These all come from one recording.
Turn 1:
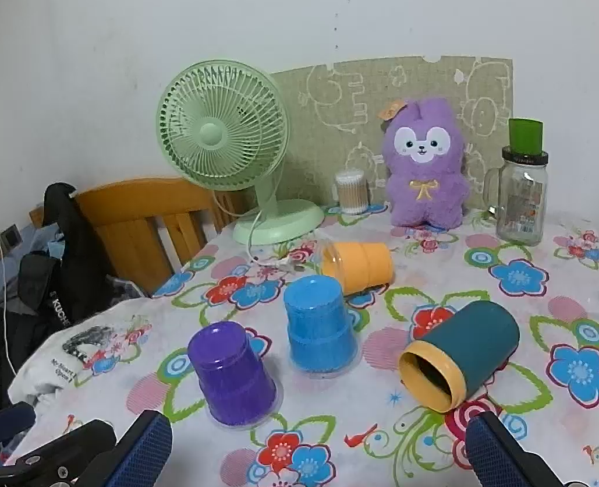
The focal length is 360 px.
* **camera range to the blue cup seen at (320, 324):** 12.1 inches
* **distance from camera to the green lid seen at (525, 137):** 16.5 inches
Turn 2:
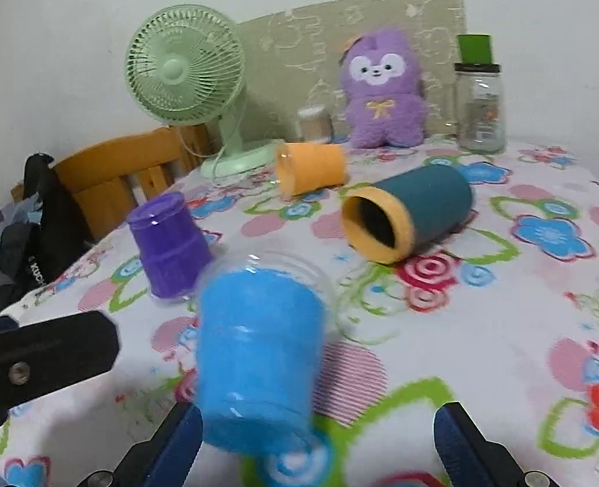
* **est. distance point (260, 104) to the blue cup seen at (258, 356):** 26.9 inches
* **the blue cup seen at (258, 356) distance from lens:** 5.6 inches
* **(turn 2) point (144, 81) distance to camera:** 21.1 inches
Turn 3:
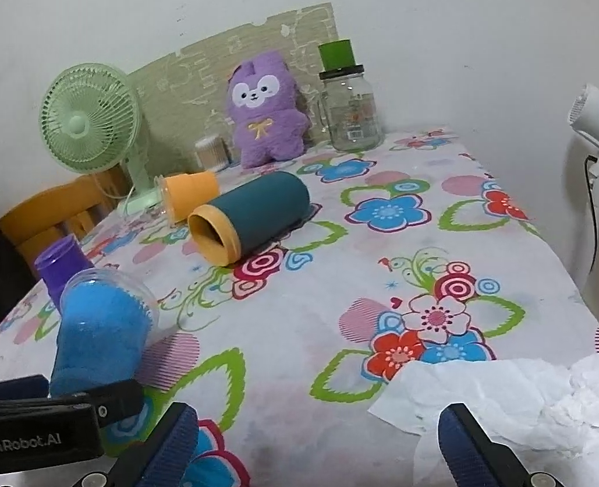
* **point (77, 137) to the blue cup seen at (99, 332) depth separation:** 14.1 inches
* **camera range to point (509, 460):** 2.6 inches
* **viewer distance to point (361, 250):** 11.3 inches
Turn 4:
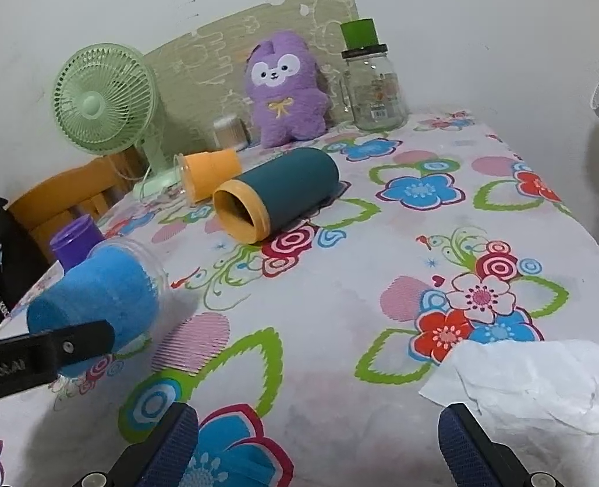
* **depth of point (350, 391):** 6.2 inches
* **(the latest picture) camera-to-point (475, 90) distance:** 23.7 inches
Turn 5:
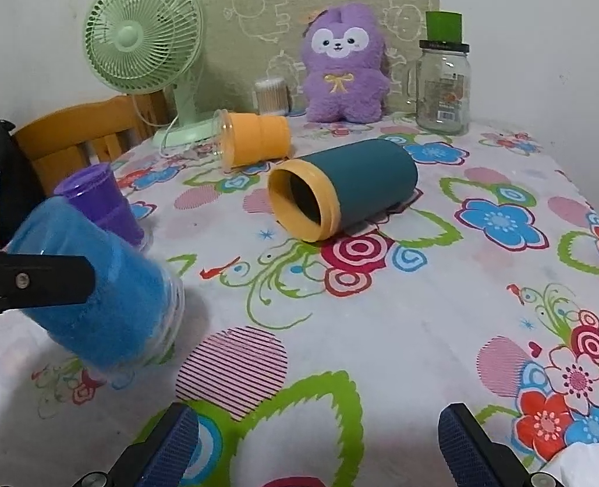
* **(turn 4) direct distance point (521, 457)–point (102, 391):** 9.9 inches
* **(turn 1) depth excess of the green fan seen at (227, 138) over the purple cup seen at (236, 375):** 9.5 inches
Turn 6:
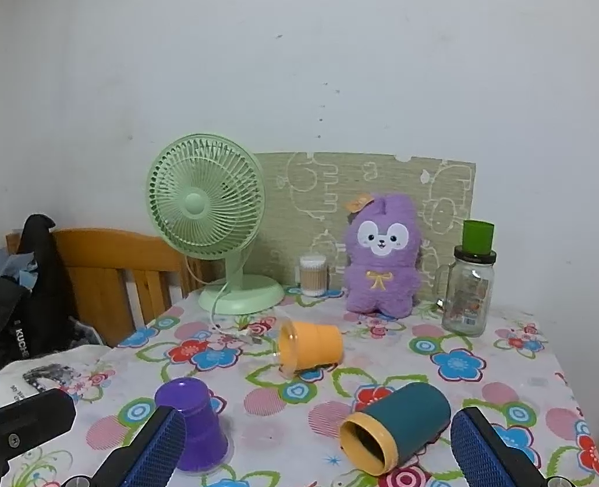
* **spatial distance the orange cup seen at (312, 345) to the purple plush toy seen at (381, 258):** 9.4 inches
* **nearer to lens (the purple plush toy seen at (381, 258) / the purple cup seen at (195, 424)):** the purple cup
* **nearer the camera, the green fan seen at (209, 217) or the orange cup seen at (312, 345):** the orange cup
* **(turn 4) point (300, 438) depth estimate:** 5.5 inches
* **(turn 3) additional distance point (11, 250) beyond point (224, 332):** 26.5 inches
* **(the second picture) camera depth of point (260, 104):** 28.6 inches
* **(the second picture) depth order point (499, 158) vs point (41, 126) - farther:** point (41, 126)
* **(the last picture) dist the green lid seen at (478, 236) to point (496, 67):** 13.9 inches
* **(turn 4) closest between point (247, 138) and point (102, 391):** point (102, 391)
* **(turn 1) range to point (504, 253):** 18.3 inches
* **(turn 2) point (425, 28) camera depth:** 21.5 inches
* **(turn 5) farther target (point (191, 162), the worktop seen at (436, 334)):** point (191, 162)
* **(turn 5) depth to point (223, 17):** 23.8 inches
